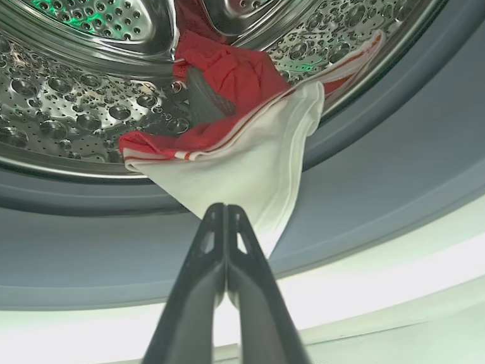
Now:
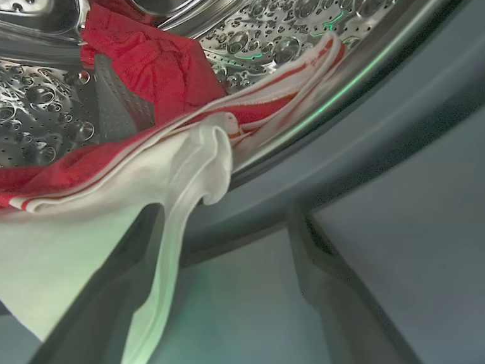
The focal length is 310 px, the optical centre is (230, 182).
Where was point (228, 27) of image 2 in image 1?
[287, 41]
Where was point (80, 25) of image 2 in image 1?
[172, 48]
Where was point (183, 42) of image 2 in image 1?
[255, 54]
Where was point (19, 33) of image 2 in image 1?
[128, 56]
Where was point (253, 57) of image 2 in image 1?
[311, 61]
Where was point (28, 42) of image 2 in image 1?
[135, 63]
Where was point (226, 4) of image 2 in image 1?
[286, 22]
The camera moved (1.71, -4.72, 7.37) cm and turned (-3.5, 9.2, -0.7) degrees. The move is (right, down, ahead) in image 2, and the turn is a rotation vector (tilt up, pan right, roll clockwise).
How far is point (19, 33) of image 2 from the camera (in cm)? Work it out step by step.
In image 1: (128, 56)
Lens distortion: too large to triangulate
Estimated depth ≈ 32.5 cm
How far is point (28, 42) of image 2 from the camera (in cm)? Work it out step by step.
In image 1: (135, 63)
Lens distortion: too large to triangulate
Estimated depth ≈ 32.9 cm
